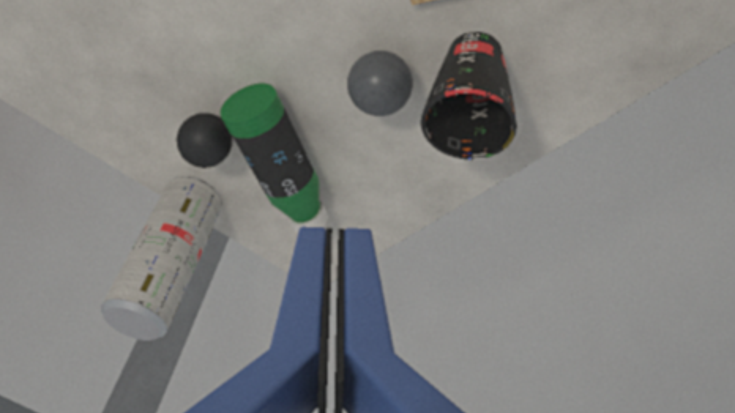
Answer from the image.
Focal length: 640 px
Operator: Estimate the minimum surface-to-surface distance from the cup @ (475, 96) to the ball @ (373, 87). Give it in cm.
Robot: 1.7
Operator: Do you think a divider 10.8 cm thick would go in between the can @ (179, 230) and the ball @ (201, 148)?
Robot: no
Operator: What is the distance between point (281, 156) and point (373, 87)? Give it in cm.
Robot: 10.0
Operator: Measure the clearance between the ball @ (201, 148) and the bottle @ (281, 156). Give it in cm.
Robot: 0.9
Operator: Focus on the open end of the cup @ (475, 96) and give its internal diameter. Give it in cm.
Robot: 4.8
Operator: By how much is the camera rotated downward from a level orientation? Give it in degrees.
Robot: 40
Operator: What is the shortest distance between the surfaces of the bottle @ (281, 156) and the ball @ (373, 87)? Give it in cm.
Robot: 5.5
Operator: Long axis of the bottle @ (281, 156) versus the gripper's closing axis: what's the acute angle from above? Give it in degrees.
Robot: 70
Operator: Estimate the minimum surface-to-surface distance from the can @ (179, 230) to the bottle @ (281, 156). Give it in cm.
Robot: 6.6
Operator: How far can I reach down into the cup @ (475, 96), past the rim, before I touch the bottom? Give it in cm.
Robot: 6.3
